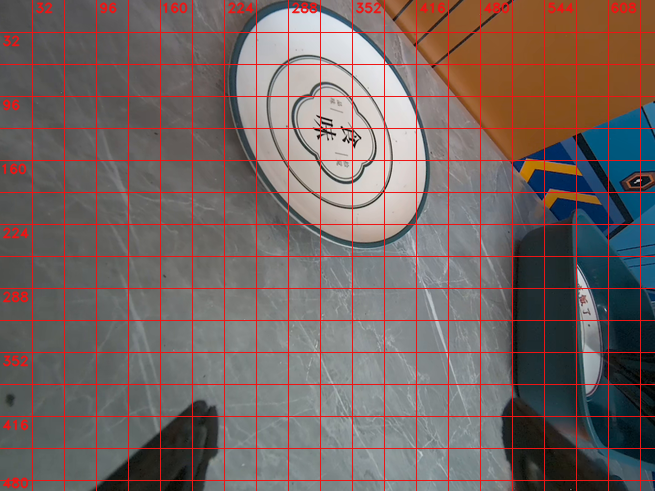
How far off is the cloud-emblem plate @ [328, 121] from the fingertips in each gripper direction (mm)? Should be 21 mm to the left, 63 mm up and 194 mm forward.
